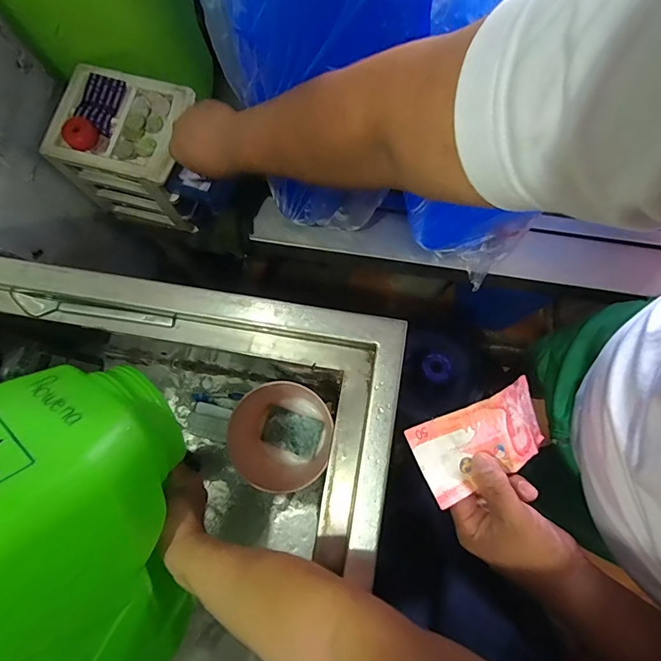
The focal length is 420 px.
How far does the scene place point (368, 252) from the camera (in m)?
0.65

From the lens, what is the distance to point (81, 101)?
0.53 meters

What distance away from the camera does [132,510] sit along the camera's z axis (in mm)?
348

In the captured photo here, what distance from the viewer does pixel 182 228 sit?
642 mm

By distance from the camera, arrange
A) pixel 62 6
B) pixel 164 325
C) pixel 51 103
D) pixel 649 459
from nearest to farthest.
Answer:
pixel 649 459 < pixel 164 325 < pixel 62 6 < pixel 51 103

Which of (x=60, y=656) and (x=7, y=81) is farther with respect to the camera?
(x=7, y=81)

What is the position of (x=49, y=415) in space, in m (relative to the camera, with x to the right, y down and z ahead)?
(-0.220, 0.067, 0.331)

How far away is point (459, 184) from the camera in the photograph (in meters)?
0.23

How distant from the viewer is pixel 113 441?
32.6 centimetres

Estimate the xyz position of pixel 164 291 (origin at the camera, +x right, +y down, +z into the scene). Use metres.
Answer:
(-0.152, -0.036, 0.386)

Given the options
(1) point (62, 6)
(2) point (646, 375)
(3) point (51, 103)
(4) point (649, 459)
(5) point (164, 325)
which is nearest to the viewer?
(4) point (649, 459)

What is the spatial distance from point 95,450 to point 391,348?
24.8cm

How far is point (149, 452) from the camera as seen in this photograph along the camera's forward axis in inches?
14.02

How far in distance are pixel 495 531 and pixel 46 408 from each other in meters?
0.37

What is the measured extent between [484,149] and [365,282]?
3.296 ft

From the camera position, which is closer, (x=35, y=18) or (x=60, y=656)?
(x=60, y=656)

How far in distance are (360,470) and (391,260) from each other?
1.200 feet

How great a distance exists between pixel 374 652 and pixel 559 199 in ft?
0.84

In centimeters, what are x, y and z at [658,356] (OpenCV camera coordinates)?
(24.9, 2.0, 32.2)

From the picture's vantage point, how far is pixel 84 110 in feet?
1.73

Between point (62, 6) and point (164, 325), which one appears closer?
point (164, 325)

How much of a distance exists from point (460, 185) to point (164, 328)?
302mm

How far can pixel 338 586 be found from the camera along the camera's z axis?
28.8 centimetres
